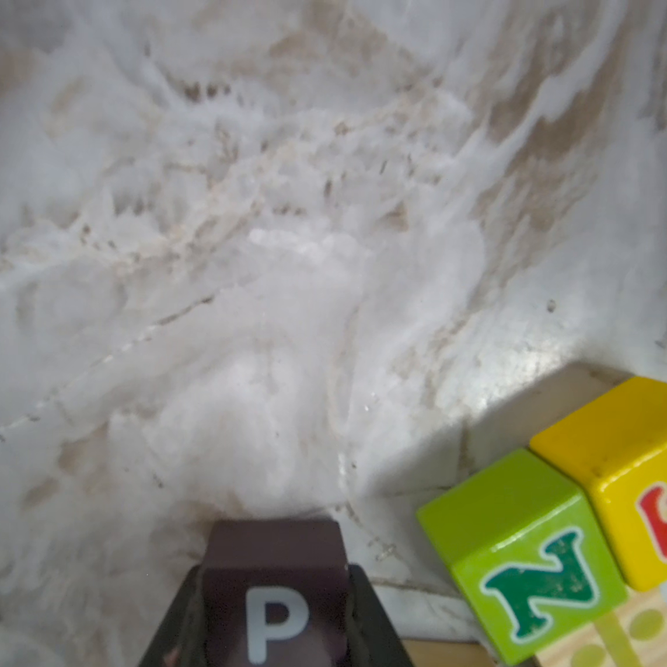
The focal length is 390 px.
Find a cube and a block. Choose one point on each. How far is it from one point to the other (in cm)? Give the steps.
Cube: pixel (275, 565), depth ≈ 8.0 cm
Block: pixel (652, 448), depth ≈ 7.6 cm
Gap across the image ≈ 7.6 cm
Depth gap = 8.0 - 7.6 = 0.4 cm
Distance = sqrt(gap across the image^2 + depth gap^2) = sqrt(7.6^2 + 0.4^2) = 7.6 cm
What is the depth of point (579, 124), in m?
0.079
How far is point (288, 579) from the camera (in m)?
0.080
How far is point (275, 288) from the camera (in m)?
0.083
